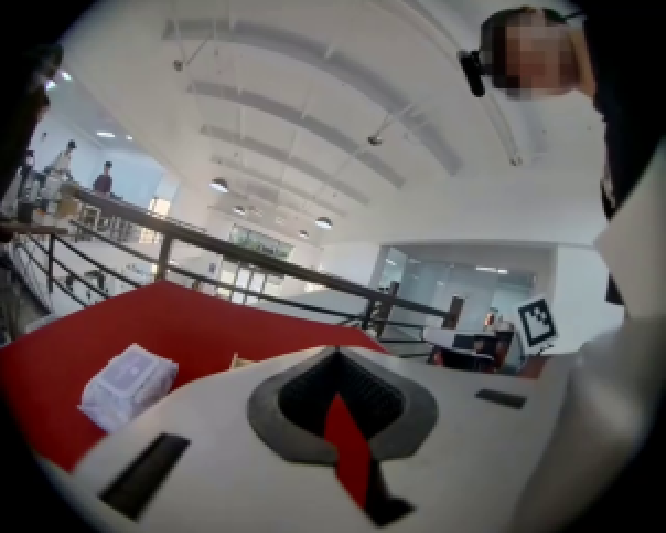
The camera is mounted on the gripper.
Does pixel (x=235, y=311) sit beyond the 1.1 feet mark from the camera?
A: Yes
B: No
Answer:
A
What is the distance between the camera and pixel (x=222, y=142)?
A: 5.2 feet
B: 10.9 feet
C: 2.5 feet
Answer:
B
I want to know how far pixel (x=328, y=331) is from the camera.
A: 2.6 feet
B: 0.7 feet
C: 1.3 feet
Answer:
A
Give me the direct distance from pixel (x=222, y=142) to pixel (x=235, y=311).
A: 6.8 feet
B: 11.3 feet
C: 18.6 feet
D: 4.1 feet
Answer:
C
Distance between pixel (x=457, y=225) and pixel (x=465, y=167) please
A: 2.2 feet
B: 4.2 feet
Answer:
B
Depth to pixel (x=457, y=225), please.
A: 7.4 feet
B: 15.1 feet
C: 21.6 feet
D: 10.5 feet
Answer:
A
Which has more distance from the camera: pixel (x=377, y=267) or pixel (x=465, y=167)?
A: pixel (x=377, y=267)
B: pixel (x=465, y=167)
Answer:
A
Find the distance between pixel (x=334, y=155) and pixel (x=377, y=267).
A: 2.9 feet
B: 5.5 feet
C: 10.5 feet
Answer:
C
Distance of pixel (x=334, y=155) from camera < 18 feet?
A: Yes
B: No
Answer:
A
